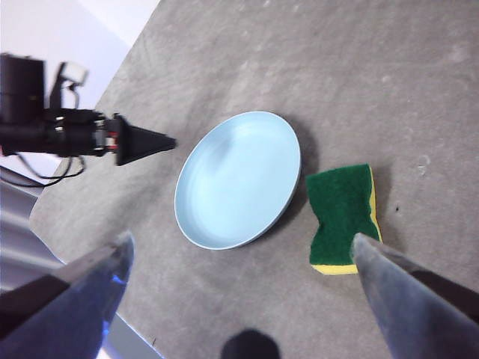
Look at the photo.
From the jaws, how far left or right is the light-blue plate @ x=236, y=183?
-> 11 millimetres to the left
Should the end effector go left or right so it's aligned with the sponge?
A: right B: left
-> A
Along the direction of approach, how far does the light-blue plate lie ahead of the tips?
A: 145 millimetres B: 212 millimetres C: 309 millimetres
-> C
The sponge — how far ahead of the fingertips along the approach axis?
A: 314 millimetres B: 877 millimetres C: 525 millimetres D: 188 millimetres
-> D
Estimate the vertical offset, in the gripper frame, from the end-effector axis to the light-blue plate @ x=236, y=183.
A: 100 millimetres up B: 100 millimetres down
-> B
